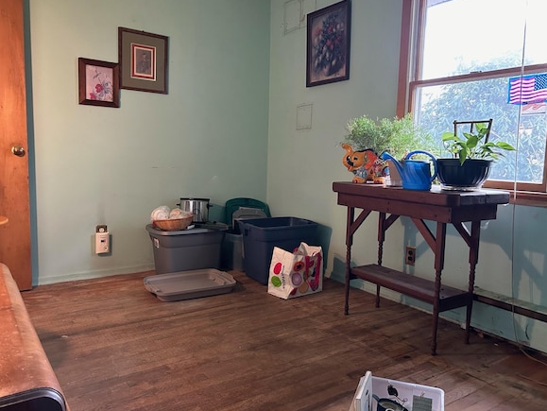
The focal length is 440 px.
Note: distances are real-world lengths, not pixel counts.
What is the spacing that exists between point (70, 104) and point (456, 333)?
295cm

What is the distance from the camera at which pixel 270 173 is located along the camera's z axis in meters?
4.09

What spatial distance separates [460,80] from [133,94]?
2.33 meters

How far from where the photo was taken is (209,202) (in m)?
3.76

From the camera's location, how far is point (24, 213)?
9.54ft

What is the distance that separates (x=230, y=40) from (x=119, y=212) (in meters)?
1.73

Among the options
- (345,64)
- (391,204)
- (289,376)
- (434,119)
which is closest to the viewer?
(289,376)

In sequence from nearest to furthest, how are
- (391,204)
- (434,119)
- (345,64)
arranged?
(391,204) < (434,119) < (345,64)

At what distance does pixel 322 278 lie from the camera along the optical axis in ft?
10.5

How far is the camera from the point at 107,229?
336 cm

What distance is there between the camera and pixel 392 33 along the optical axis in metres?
2.87

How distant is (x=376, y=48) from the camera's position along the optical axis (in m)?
2.99

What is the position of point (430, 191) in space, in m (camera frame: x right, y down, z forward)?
(0.75, -0.07, 2.08)

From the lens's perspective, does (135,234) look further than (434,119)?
Yes

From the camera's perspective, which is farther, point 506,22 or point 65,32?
point 65,32

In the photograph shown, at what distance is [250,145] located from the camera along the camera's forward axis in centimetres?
399

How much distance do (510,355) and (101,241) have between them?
278 cm

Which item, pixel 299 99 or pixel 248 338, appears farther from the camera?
pixel 299 99

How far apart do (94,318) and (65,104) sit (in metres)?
1.56

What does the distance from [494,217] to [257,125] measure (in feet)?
7.76

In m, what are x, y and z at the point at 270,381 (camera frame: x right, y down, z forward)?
(-0.01, 0.76, 1.88)

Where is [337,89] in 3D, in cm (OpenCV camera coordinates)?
(49, -89, 331)

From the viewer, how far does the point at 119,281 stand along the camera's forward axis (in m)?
3.25
